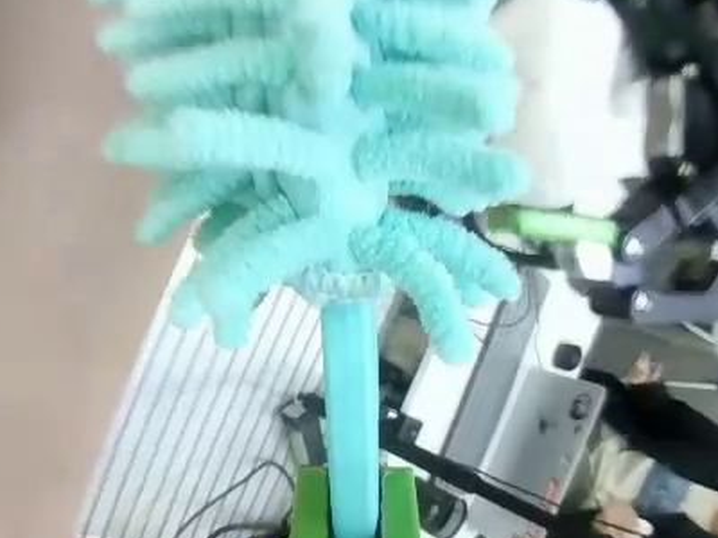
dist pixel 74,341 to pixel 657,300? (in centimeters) 50.0
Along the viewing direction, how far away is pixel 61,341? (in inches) 21.3
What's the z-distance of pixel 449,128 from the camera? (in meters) 0.101
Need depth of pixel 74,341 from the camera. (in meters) 0.551
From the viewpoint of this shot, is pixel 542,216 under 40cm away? yes
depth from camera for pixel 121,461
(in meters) 0.768
